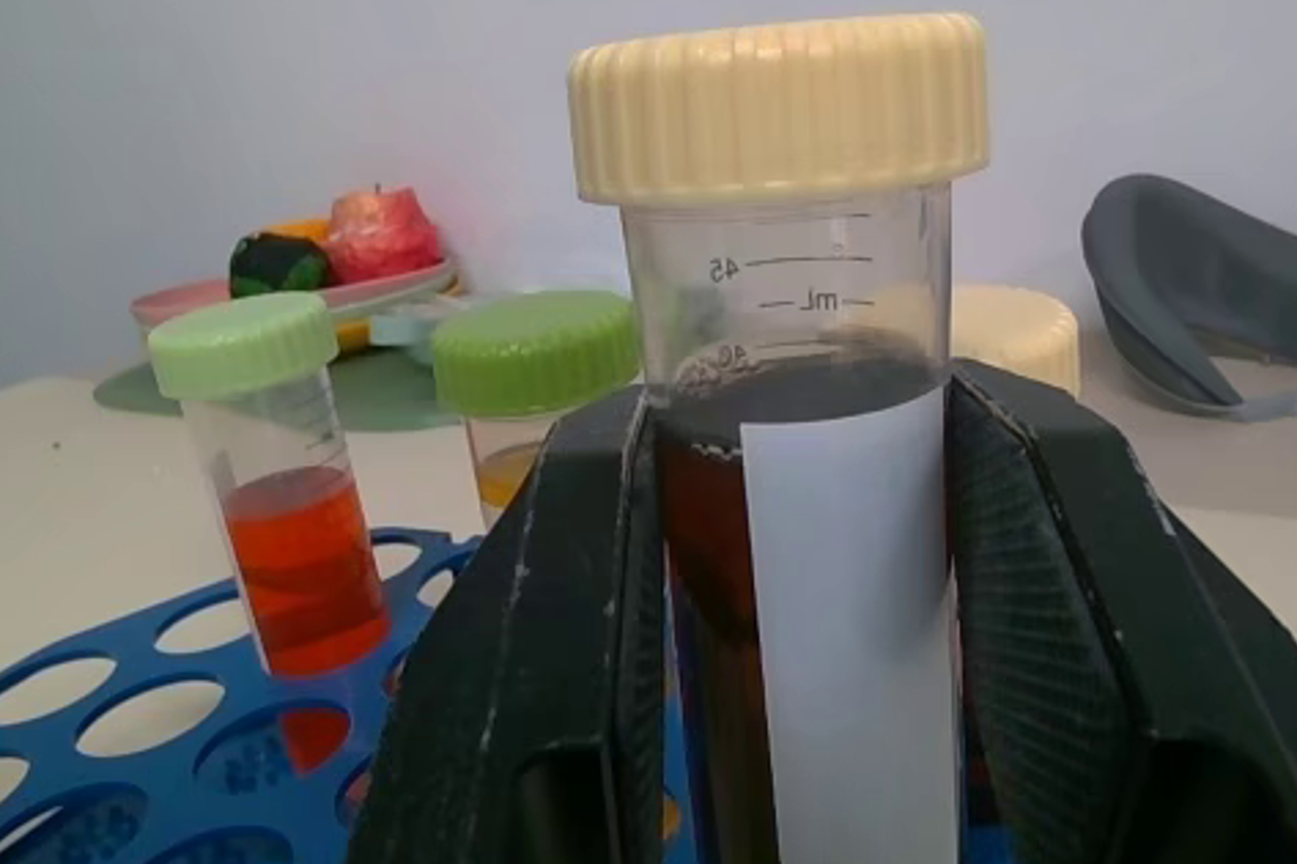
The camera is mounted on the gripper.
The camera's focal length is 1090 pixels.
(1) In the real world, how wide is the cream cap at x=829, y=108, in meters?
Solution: 0.012m
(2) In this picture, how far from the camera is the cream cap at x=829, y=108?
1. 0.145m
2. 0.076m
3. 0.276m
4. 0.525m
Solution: 2. 0.076m
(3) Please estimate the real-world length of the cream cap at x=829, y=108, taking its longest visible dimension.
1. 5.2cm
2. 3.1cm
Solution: 2. 3.1cm
